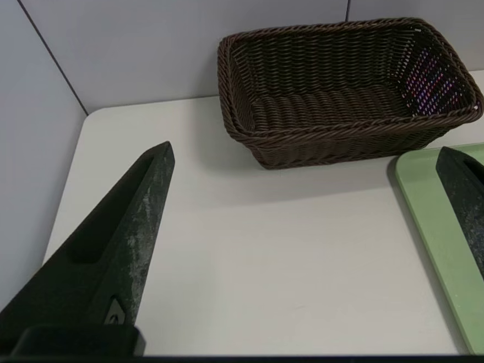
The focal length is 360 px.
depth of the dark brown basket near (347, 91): 55 centimetres
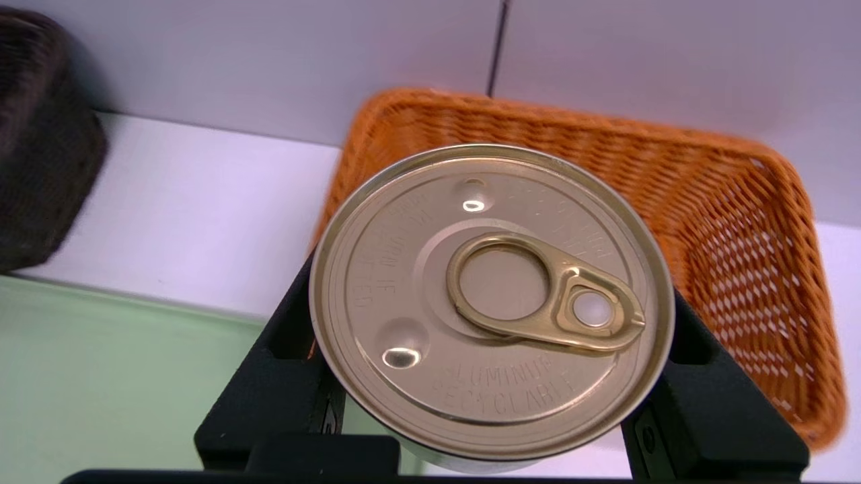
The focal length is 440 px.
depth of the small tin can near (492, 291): 8 centimetres
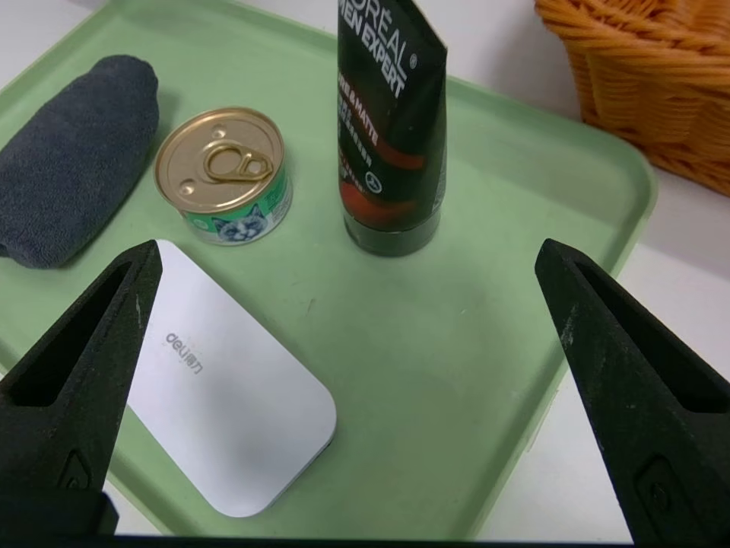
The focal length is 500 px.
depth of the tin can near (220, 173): 24 centimetres
